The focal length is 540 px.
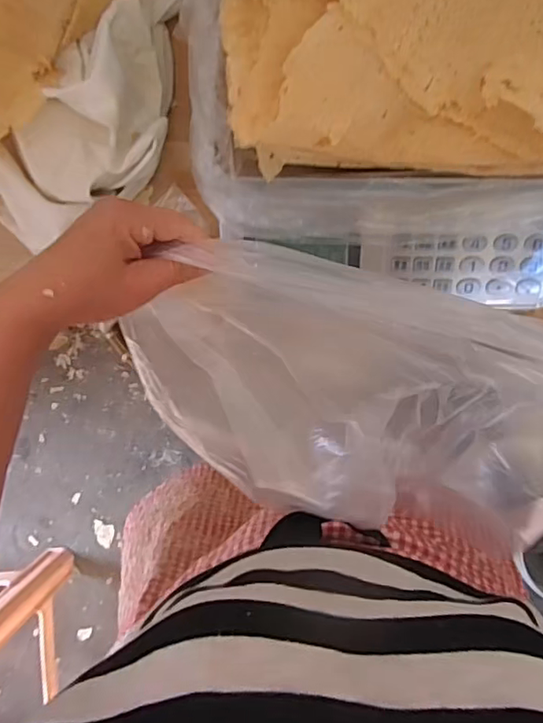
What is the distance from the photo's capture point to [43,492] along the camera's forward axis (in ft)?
4.605

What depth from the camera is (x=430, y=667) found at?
0.265 metres

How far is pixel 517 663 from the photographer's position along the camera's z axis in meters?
0.265

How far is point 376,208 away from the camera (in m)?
0.423

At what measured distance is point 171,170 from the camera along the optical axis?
1.861ft

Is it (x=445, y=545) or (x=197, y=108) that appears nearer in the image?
(x=197, y=108)

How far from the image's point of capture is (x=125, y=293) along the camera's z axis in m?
0.333

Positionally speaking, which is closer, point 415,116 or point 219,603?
point 219,603

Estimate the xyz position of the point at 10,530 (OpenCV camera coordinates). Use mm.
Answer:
(-613, 389, 1409)

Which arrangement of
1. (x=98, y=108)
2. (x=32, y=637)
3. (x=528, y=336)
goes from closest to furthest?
(x=528, y=336), (x=98, y=108), (x=32, y=637)

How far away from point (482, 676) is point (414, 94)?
13.85 inches

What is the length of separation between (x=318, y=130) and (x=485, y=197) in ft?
0.559

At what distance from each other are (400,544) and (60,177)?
45.1 centimetres

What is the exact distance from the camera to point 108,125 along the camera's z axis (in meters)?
0.485

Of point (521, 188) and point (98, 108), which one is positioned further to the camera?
point (98, 108)

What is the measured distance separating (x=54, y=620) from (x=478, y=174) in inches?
51.92

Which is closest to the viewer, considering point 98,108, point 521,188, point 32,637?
point 521,188

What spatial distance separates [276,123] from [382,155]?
0.281 ft

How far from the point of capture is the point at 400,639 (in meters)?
0.278

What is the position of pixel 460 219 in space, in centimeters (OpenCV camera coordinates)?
(16.8, -12.7, 46.0)

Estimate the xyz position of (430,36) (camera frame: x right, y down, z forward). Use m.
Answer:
(0.113, -0.233, 0.356)

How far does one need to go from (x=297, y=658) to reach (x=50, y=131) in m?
0.478

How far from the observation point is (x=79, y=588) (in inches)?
54.41
